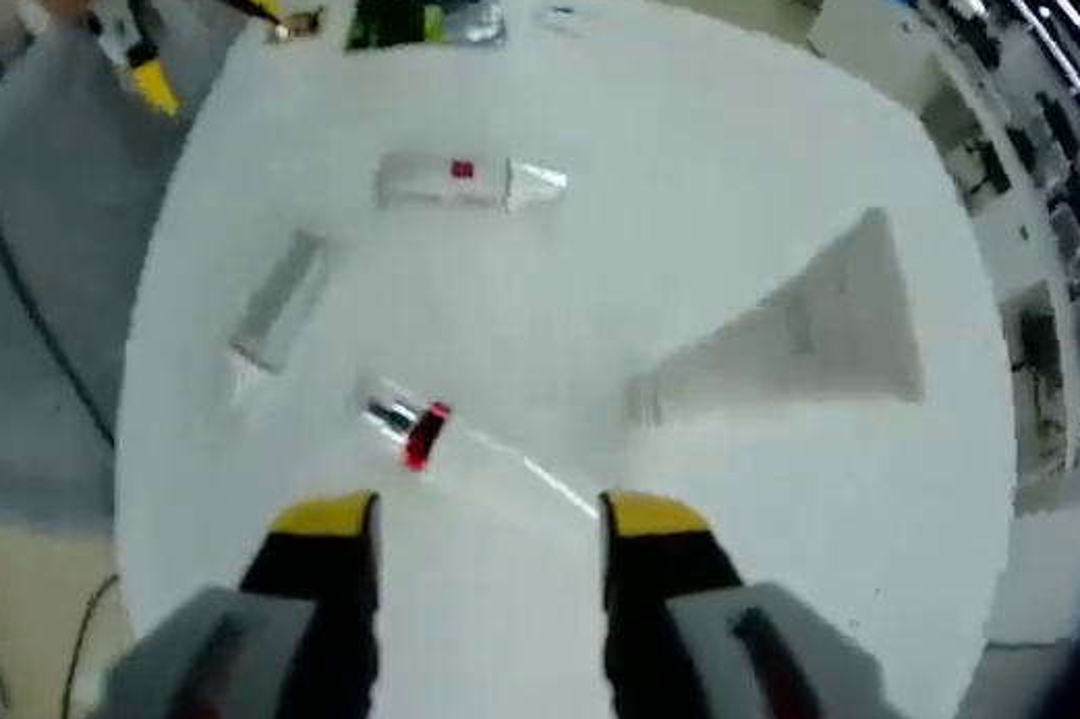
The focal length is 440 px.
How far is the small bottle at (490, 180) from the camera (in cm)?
28.6
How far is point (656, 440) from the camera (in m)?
0.243
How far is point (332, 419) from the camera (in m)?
0.231
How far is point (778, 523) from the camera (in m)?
0.227
